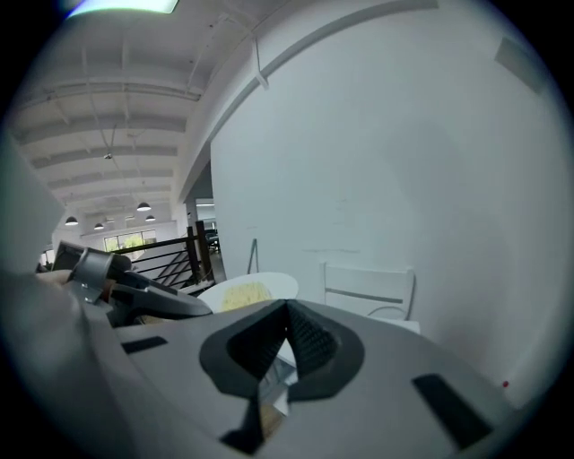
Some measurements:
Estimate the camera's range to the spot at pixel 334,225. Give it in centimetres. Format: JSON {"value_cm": 53.4}
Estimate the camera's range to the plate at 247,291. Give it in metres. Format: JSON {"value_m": 0.181}
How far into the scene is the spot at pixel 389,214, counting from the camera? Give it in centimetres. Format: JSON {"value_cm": 39.3}
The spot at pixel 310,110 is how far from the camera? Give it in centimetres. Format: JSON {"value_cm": 51.0}
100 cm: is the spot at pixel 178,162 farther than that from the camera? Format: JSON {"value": true}
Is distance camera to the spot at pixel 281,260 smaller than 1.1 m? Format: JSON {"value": true}
